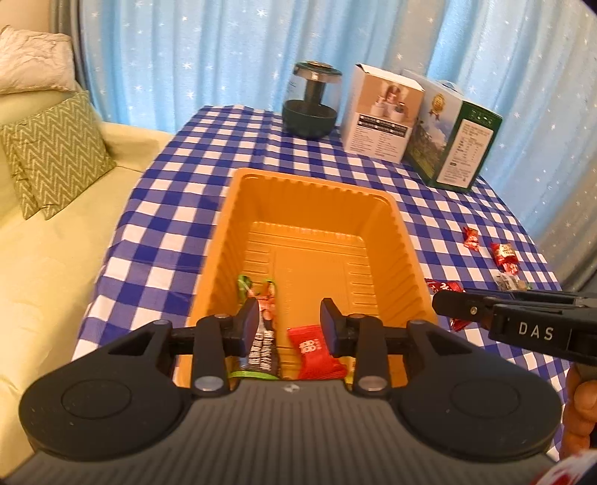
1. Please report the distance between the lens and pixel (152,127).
1.017 meters
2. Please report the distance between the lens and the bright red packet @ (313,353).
0.226 meters
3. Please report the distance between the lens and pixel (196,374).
0.063 meters
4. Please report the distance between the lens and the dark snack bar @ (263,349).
0.231 meters
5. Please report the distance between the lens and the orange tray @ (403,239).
0.300 meters
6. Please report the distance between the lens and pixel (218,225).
0.264 meters
